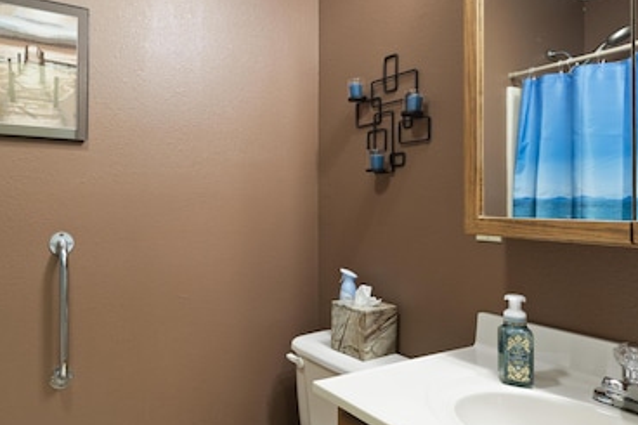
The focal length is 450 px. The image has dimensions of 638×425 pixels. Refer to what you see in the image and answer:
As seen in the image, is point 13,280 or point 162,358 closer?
point 13,280

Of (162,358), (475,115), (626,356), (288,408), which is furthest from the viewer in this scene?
(288,408)

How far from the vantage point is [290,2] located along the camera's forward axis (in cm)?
179

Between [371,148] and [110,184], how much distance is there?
0.91 m

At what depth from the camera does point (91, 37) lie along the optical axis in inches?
52.2

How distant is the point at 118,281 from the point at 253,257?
0.52 metres

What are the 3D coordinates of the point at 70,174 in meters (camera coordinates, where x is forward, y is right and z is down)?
(1.31, -0.79, -0.12)

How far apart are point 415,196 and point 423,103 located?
0.29m

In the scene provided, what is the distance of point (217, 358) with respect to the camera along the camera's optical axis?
164 cm

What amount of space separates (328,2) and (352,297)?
117 centimetres

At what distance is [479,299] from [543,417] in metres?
0.37

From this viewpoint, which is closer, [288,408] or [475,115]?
[475,115]

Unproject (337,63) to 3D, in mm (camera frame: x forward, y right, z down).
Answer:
(1780, 56, -592)

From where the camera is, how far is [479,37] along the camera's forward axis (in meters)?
1.16

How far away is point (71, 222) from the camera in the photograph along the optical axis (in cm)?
132

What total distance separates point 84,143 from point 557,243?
135cm

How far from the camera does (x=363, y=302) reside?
4.93 feet

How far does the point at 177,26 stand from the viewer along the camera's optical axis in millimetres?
1503

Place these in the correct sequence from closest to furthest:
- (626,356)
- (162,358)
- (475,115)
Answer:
(626,356), (475,115), (162,358)

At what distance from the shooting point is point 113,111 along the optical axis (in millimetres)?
1384

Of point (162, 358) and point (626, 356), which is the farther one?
point (162, 358)

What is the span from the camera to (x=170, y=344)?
1529 millimetres

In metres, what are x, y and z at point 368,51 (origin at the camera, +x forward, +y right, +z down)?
(1.64, 0.16, -0.58)
